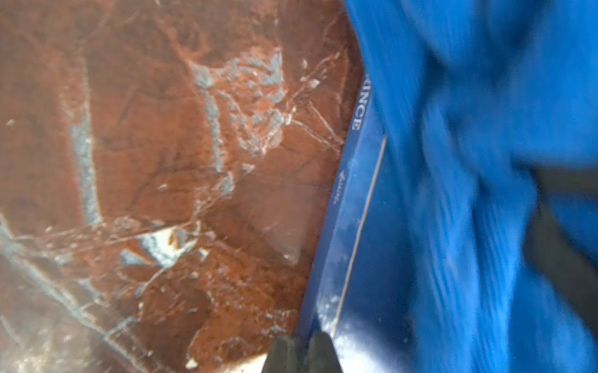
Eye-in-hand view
### I'd like the distance from the camera to the point at (185, 245).
92 millimetres

### Please determine how far apart the point at (405, 103) and the point at (42, 154) are.
88 millimetres

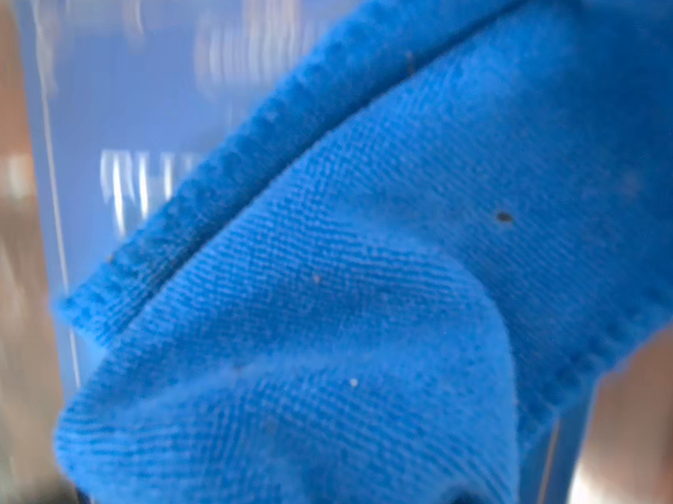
### I'd like the distance from the camera to the point at (397, 44).
75 millimetres

### Please determine how far apart the point at (137, 92) and the point at (544, 160) are.
100 millimetres

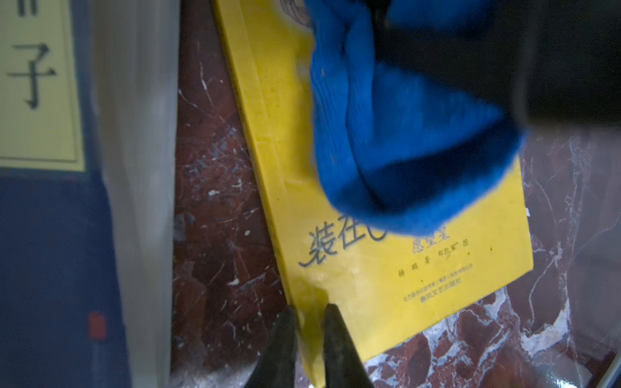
### I'd like the distance from the camera to the point at (259, 63).
90 millimetres

### Please determine how far apart the point at (318, 364) and the point at (518, 317) are.
164 millimetres

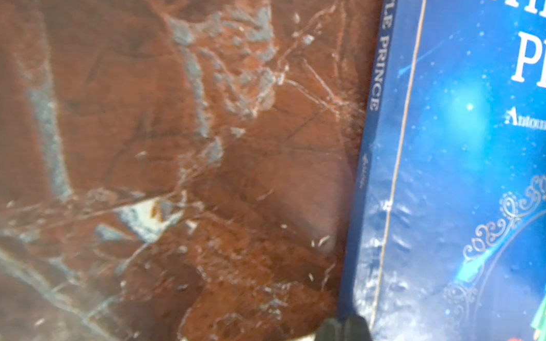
### I'd like the distance from the camera to the point at (271, 304).
101 millimetres

### Please determine how far apart the point at (181, 283) and the point at (194, 293) are.
4 millimetres

